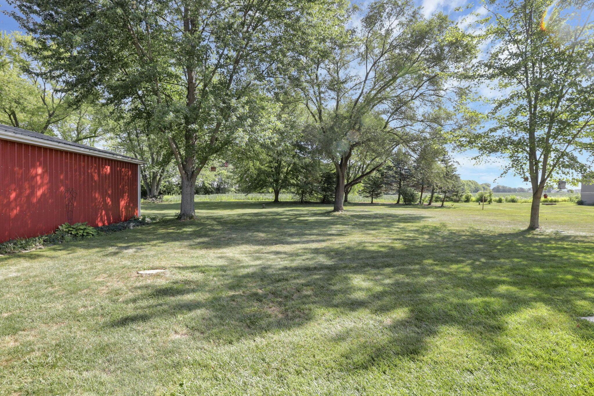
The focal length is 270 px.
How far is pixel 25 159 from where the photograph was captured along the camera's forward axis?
6906 millimetres

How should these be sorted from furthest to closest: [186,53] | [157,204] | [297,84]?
[157,204]
[297,84]
[186,53]

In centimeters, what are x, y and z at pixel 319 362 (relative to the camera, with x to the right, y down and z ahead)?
(18, 133, 218)

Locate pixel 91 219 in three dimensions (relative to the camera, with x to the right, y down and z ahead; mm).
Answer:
(-6968, 738, 9141)

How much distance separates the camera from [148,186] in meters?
31.2

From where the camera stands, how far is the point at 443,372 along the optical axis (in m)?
2.03

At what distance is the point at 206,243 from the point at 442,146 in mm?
12946

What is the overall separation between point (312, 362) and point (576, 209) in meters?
29.4

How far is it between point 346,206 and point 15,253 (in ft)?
71.5

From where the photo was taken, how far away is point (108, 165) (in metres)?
10.1

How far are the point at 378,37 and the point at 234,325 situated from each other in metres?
16.4

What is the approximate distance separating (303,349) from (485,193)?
3954 cm

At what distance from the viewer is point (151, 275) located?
14.4 feet

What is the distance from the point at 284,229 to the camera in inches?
402

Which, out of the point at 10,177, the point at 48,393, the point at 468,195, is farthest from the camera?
the point at 468,195

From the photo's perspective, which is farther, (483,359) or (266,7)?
(266,7)

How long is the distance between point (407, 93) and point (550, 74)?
7057 millimetres

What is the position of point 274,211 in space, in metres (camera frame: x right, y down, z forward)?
(-1.58, 0.94, 18.94)

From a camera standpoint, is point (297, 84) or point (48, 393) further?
point (297, 84)

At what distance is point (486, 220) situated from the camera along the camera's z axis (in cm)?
1362

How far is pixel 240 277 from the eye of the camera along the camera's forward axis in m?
4.36

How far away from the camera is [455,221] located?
43.3 feet
